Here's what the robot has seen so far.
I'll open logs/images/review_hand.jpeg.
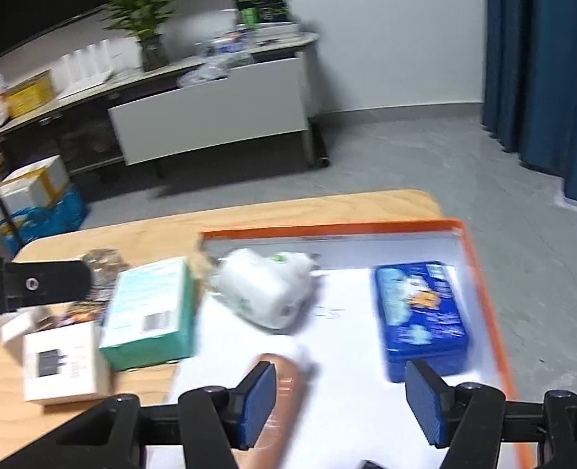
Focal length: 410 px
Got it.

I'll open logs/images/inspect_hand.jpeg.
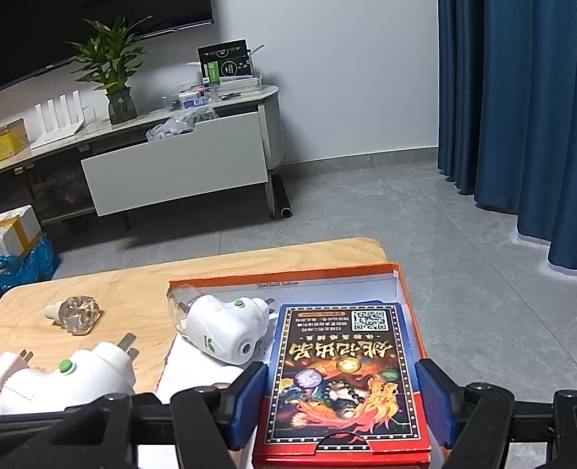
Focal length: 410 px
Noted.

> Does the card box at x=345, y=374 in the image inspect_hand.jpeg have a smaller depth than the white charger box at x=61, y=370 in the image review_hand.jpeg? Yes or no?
Yes
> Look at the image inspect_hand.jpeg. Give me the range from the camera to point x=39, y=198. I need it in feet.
4.5ft
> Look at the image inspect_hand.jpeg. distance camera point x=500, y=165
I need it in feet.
4.1ft
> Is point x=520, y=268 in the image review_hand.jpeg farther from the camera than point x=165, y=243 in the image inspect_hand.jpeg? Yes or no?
No
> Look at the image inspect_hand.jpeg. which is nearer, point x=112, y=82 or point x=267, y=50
Point x=112, y=82
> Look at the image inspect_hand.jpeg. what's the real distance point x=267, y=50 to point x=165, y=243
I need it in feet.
2.7ft
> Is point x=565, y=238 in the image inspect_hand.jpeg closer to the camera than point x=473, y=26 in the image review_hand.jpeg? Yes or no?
Yes
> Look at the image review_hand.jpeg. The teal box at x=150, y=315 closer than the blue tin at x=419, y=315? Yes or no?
No
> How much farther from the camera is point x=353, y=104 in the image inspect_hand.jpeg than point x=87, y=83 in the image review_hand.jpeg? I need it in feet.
0.8ft
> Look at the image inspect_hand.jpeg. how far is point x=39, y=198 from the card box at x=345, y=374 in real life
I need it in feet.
5.2ft
